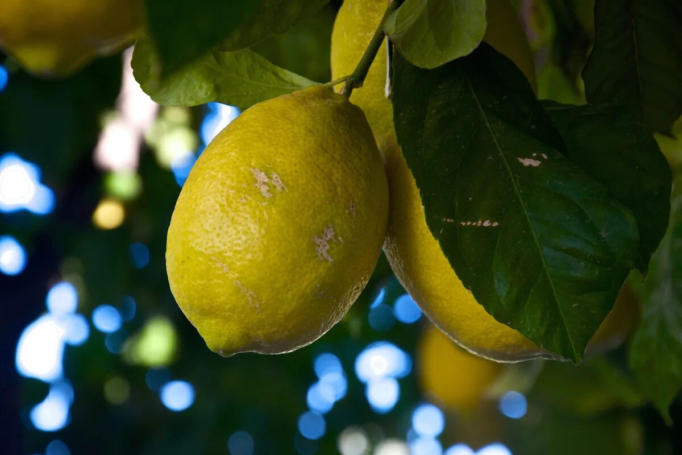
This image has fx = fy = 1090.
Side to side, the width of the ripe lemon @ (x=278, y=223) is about 0.063 meters.
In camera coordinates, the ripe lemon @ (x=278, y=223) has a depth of 0.327 meters.
